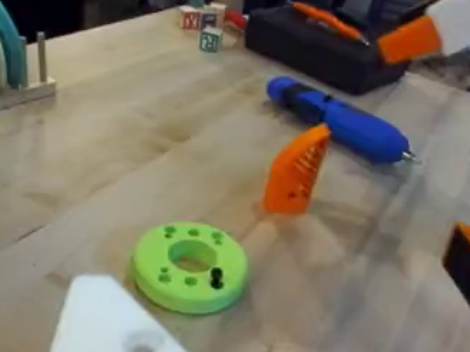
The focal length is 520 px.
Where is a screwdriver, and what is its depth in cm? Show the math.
Position in the image: (364, 133)
Edges: (267, 85), (416, 160)
Span in the image = sqrt((416 - 267)^2 + (160 - 85)^2) = 167 px
Actual span: about 21.1 cm
Depth = focal length * actual span / span in the image = 520 * 21.1 / 167 = 65.7 cm
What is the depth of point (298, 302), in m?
0.41
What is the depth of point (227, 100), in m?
0.69
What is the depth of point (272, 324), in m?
0.38
